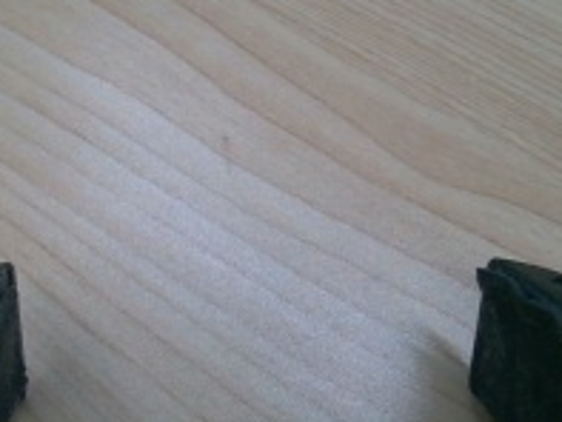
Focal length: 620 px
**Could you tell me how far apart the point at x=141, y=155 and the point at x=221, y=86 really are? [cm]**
2.7 cm

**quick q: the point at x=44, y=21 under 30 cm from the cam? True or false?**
True

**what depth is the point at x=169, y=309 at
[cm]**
11.3 cm

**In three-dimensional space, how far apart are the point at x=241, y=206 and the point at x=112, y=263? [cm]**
2.9 cm

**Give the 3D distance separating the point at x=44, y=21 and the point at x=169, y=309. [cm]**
8.4 cm

